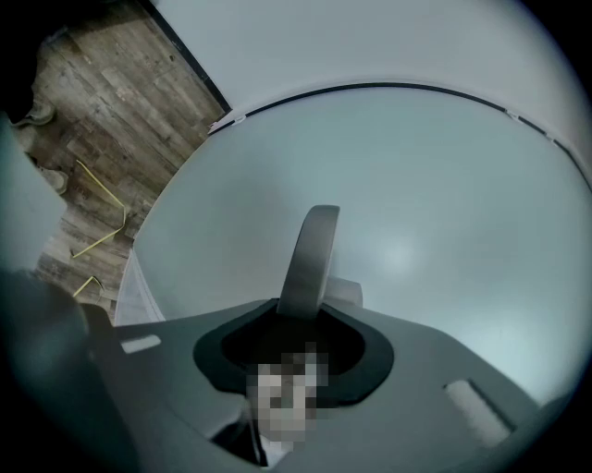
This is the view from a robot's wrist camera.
Q1. Give the depth of the point at (413, 290) relative to the camera. Measure in inches. Reply in plain English.
A1. The camera sees the point at (413, 290) at a depth of 4.2 inches.

Q2. Please estimate how far the point at (289, 321) lies from the point at (420, 301). Measure in inches. Reply in plain English.
A2. Taking depth into account, the point at (289, 321) and the point at (420, 301) are 4.9 inches apart.

Q3. Quick one: depth of the point at (289, 321), in inches? Reply in plain English.
A3. The point at (289, 321) lies at roughly 3.1 inches from the camera.

